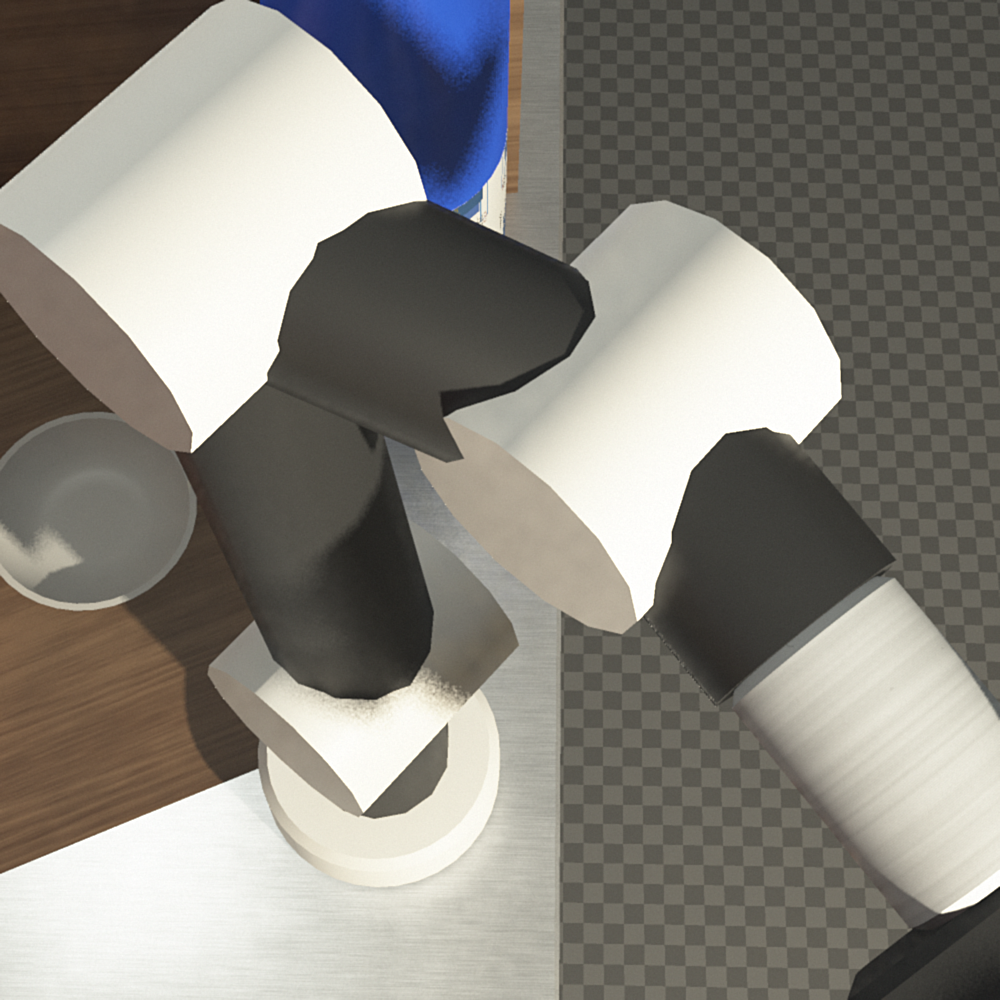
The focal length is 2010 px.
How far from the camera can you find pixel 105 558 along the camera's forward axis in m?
0.867

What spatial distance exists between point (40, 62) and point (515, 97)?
0.667 ft

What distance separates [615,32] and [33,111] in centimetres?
112.7

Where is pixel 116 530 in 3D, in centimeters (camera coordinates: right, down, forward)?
(-16.7, 1.3, 87.2)

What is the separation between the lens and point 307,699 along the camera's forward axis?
2.156 ft

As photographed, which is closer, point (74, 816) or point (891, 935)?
point (74, 816)

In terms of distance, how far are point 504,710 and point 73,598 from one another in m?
0.188

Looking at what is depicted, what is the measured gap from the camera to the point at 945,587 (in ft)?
5.470

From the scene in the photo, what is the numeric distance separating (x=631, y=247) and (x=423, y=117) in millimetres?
229

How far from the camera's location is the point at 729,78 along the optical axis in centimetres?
186.7

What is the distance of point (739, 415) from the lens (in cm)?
47.7

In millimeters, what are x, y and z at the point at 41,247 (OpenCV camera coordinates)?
(-99, -55, 435)

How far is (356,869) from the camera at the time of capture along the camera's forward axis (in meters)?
0.787

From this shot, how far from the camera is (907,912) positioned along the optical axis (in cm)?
47.0

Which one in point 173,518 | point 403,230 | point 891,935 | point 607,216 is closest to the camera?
point 403,230

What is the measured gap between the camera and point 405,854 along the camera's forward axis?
0.785 m

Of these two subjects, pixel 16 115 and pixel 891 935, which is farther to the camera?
pixel 891 935
